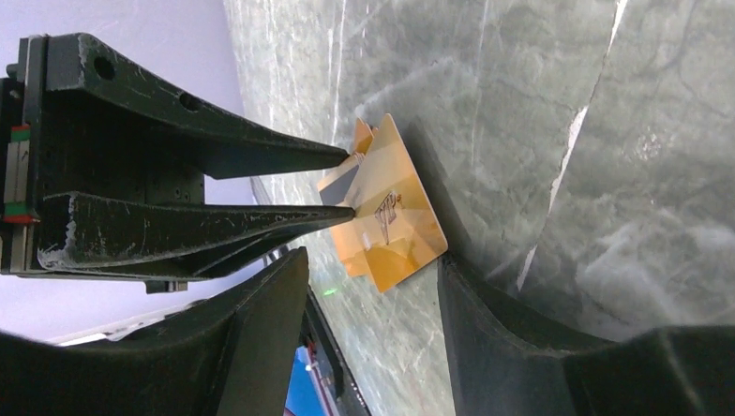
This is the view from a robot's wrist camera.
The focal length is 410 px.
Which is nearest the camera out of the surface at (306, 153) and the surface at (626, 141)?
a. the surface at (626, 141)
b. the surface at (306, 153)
a
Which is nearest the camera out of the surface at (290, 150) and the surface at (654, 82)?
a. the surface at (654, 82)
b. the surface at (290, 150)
a
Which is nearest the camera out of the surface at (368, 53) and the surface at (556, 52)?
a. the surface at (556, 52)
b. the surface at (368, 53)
a
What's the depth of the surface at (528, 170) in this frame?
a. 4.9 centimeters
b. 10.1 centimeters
b
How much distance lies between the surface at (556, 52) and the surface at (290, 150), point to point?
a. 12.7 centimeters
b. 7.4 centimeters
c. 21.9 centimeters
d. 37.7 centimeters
a
